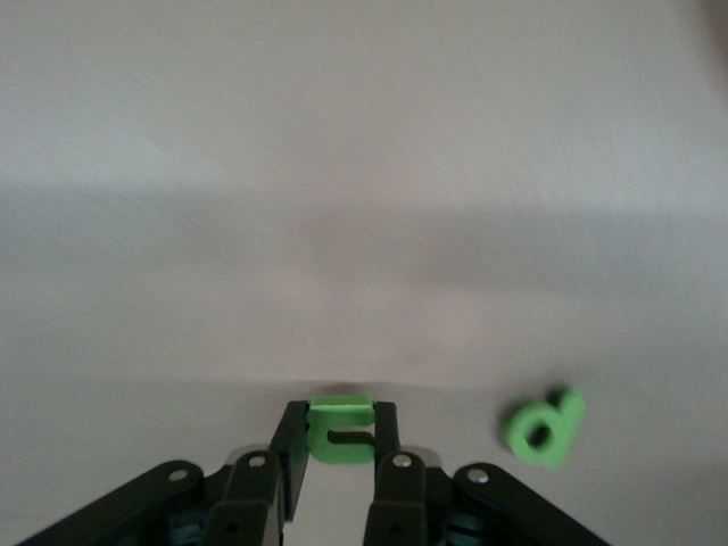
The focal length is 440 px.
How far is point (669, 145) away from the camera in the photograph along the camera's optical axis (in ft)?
0.535

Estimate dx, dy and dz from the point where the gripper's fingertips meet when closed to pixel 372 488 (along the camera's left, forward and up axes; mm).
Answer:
(-12, 16, -24)

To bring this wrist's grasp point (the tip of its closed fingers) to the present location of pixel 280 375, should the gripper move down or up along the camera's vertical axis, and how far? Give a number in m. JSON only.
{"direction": "up", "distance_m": 0.024}

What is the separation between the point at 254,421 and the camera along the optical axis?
6.81 inches

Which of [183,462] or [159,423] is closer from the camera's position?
[183,462]

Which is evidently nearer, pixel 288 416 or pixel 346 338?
pixel 288 416

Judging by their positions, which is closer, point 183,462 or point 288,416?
point 183,462

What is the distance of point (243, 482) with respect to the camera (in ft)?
0.354

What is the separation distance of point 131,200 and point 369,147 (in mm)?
87

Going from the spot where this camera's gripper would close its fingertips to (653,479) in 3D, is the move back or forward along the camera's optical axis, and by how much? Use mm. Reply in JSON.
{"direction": "forward", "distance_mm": 21}

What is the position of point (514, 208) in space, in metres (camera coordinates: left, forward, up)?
(-0.055, 0.164, 0.026)

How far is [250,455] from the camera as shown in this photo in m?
0.120

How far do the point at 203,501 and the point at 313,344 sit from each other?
71mm

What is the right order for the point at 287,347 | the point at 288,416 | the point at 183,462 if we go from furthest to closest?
the point at 287,347
the point at 288,416
the point at 183,462

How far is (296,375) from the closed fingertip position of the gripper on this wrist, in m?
0.030

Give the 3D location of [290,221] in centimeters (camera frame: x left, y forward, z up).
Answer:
(2.8, 16.1, 2.1)

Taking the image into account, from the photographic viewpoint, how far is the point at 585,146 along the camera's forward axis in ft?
0.530

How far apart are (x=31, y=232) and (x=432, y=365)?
0.511 ft

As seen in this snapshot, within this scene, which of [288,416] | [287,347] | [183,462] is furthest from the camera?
[287,347]

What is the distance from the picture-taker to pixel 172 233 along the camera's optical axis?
160 mm

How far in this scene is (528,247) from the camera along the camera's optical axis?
0.547ft

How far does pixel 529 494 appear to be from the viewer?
103 mm

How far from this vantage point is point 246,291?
0.539 feet

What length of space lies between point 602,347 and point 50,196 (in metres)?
0.215

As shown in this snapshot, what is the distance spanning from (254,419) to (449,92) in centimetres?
14.3

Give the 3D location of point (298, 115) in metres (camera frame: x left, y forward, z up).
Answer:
(0.024, 0.155, 0.057)

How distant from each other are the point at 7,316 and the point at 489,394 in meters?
0.185
